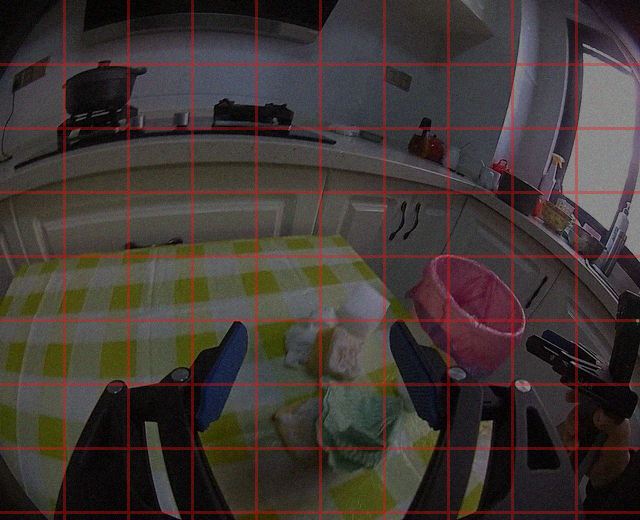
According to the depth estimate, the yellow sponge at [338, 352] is 25 cm from the camera.
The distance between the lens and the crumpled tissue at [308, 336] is 27 cm.
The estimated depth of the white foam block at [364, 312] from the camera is 30 cm.
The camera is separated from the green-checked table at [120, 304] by 28 cm.
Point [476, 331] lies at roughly 31 cm from the camera.
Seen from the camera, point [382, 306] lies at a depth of 31 cm.
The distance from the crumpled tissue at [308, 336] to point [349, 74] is 111 cm.
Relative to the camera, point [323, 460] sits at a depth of 19 cm.
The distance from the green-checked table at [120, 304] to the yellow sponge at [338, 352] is 32 cm.
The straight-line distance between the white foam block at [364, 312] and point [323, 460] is 18 cm.
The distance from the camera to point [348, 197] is 57 cm.
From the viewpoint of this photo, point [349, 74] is 86 cm away.
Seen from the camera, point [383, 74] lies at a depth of 90 cm.
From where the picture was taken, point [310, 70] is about 79 cm away.
